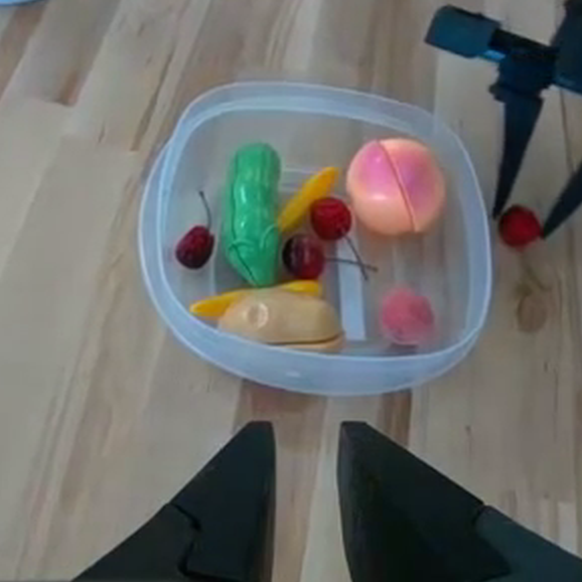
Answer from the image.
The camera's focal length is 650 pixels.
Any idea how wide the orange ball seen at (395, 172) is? Something like 52 mm.
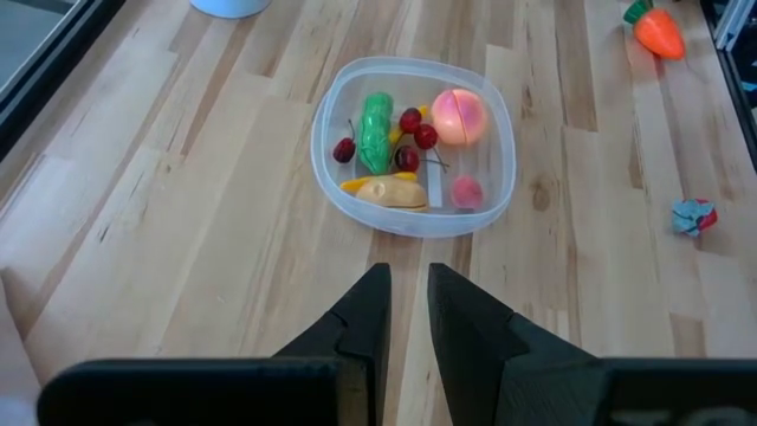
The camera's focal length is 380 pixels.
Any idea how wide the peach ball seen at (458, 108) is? Something like 49 mm.
